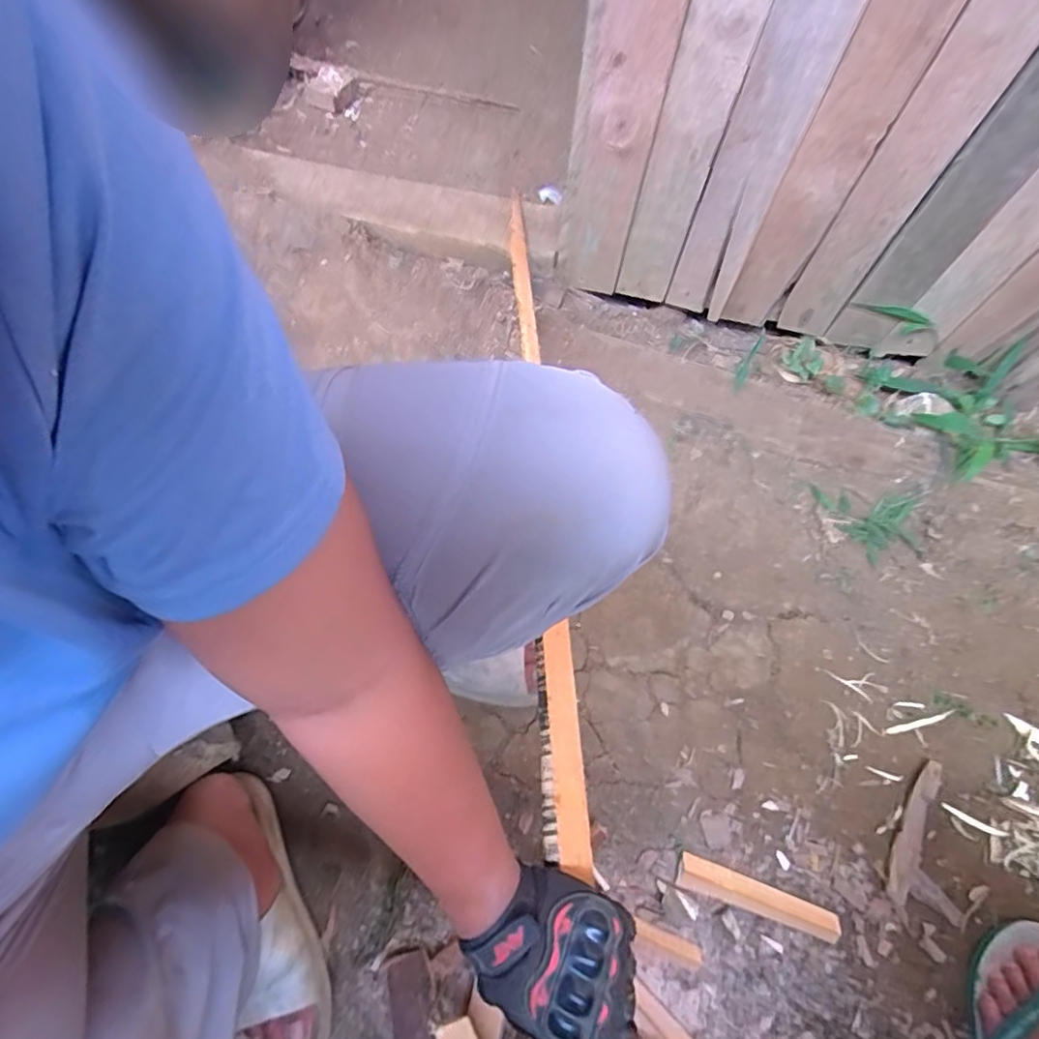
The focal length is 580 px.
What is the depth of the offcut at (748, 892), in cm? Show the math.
Edge pixels: (677, 867), (841, 932)
True size ≈ 20.1 cm
Size in the image = √((841 − 677)² + (932 − 867)²) = 176 px
Distance from the camera = focal length × true size / size in the image = 580 × 20.1 / 176 = 66.2 cm
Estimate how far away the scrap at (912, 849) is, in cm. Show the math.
Edge pixels: (928, 759), (894, 908)
True size ≈ 18.1 cm
Size in the image = √((928 − 894)² + (908 − 759)²) = 153 px
Distance from the camera = focal length × true size / size in the image = 580 × 18.1 / 153 = 68.6 cm
